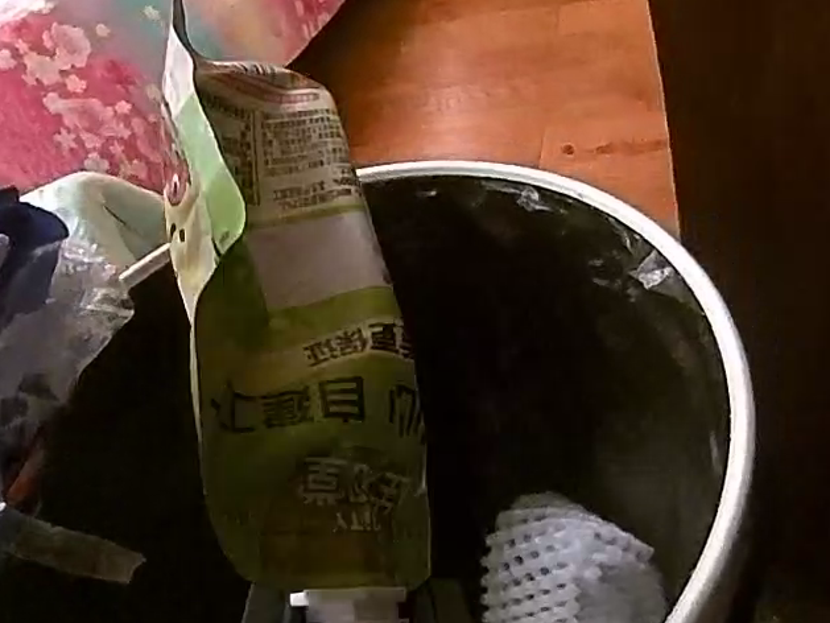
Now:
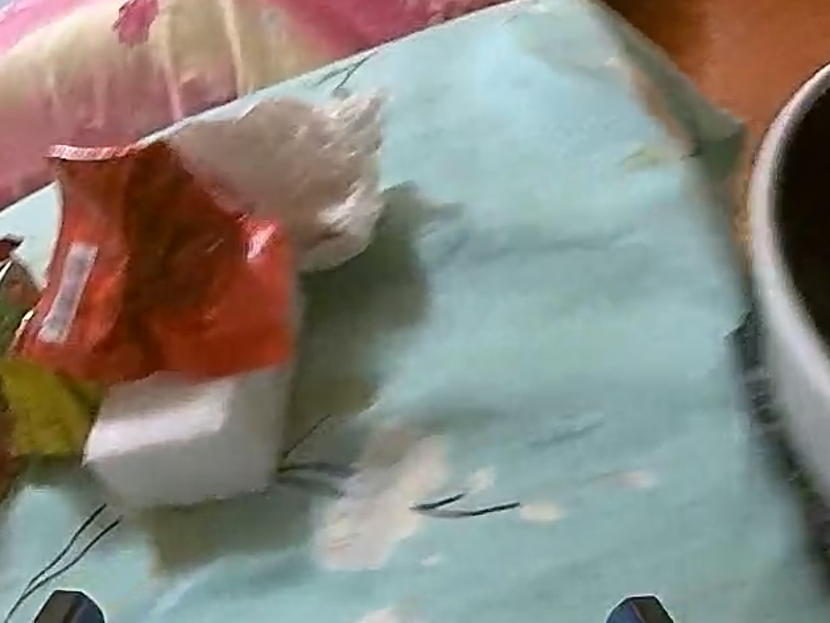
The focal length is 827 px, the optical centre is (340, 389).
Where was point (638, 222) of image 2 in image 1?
out of view
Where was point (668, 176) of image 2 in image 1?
hidden
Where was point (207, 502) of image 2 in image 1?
out of view
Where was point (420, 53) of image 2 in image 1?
out of view
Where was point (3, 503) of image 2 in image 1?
out of view
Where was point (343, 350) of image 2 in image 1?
out of view
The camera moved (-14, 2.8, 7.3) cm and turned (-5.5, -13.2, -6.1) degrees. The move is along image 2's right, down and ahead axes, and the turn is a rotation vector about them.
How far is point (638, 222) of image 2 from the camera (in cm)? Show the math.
In image 1: out of view, so can't triangulate
Depth by eye ≈ 21.9 cm
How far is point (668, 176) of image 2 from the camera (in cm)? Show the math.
In image 1: hidden, so can't triangulate
Depth by eye ≈ 22.5 cm
